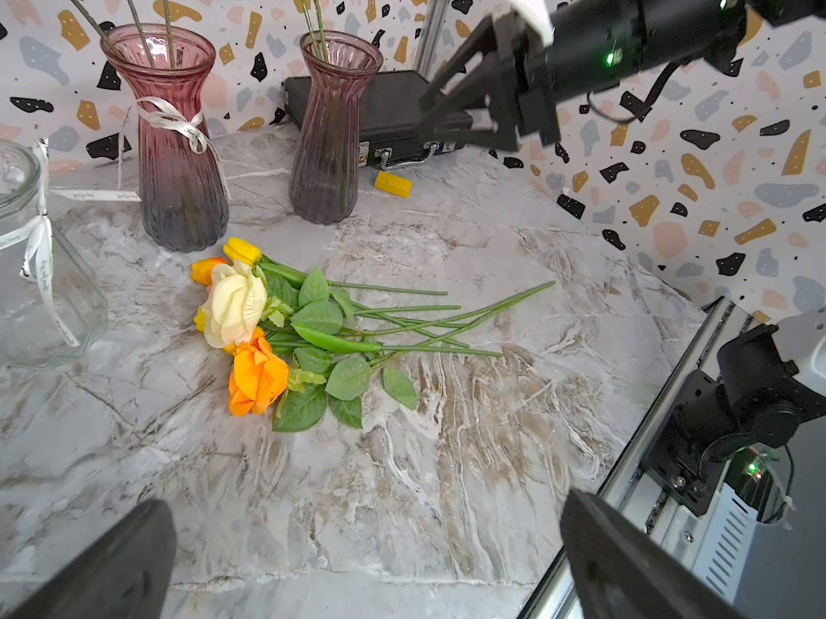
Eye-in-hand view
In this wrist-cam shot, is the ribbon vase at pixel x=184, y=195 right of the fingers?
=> No
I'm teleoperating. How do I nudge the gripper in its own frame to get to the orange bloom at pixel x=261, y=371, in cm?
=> 10.3 to the left, 15.6 down, 25.3 forward
